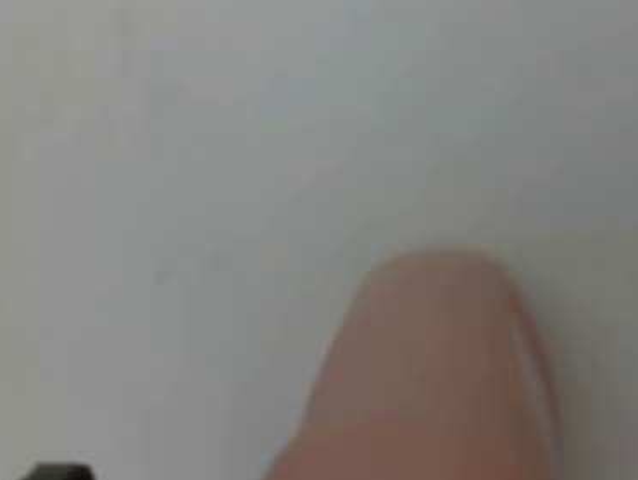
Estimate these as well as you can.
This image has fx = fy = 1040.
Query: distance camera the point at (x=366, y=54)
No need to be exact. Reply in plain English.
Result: Depth: 16 centimetres.
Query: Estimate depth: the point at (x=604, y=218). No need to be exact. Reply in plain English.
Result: I'd say 16 centimetres.
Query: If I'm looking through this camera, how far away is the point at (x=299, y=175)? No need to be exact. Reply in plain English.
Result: That's 17 centimetres.
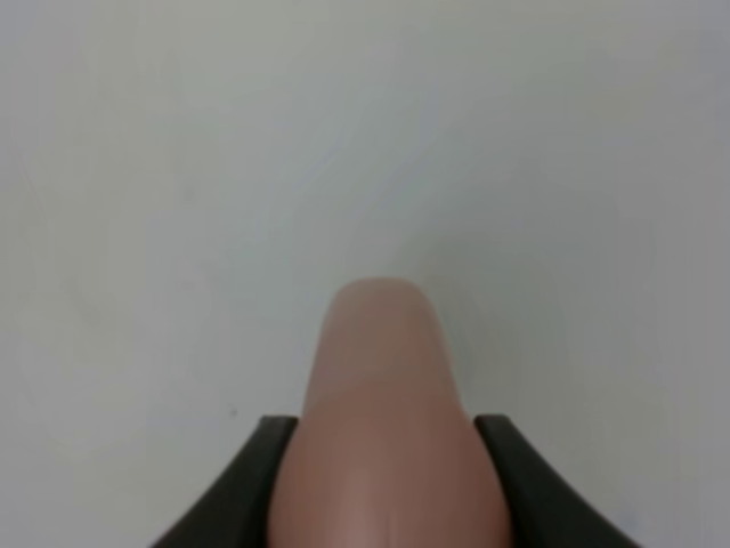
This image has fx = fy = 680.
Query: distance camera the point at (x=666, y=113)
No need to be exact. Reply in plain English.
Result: Depth: 20 centimetres.
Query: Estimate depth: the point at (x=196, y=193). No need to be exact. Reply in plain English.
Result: I'd say 21 centimetres.
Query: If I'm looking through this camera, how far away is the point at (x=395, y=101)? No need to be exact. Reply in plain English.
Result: That's 20 centimetres.
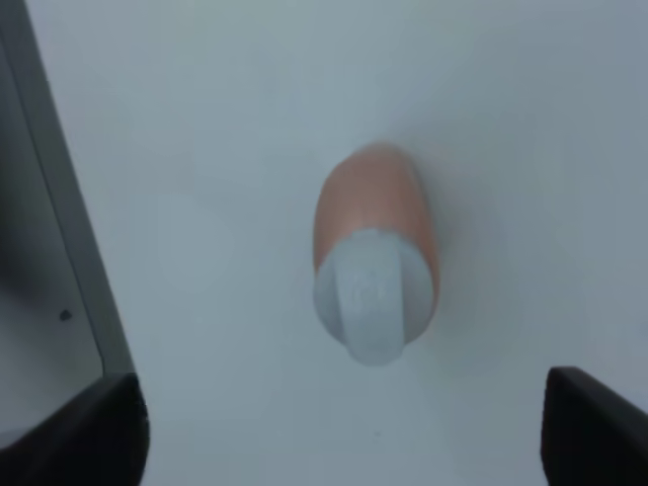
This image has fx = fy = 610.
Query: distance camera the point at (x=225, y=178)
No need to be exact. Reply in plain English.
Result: Depth: 24 centimetres.
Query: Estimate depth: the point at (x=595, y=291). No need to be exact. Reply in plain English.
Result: I'd say 24 centimetres.
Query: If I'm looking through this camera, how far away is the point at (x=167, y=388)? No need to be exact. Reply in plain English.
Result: That's 27 centimetres.
